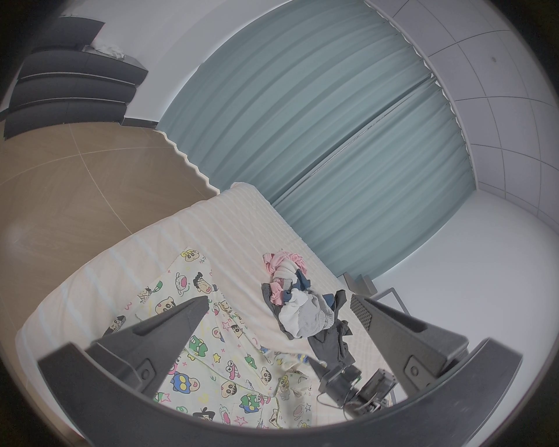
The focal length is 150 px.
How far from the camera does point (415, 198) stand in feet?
4.43

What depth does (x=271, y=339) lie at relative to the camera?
1.346ft

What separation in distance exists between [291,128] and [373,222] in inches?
51.35

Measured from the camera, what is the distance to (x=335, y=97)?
1069 millimetres

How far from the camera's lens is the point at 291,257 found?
26.46 inches

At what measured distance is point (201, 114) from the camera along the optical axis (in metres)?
1.22

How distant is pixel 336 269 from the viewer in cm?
181.8

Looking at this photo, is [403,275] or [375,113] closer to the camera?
[375,113]

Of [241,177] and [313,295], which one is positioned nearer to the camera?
[313,295]

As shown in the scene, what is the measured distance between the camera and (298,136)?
125.6cm

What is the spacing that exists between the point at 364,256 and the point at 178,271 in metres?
1.93

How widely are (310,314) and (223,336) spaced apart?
0.35m

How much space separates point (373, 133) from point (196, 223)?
1.61 meters

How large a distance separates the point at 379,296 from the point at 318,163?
5.727ft

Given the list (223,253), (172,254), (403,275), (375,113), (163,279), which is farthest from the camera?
(403,275)

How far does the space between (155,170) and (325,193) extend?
5.117 feet

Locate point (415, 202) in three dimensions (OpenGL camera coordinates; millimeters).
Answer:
(1578, 237, -1370)

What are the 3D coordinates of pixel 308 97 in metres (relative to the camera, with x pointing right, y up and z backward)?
(0.266, 1.125, -1.097)

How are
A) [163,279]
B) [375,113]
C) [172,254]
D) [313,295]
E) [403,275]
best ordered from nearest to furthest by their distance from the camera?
[163,279] < [172,254] < [313,295] < [375,113] < [403,275]

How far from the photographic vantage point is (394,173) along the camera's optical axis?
1285mm

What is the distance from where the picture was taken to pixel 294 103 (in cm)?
113.5

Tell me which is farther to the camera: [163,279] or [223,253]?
[223,253]

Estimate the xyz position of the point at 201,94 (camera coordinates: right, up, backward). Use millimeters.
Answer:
(-772, 1292, -1115)
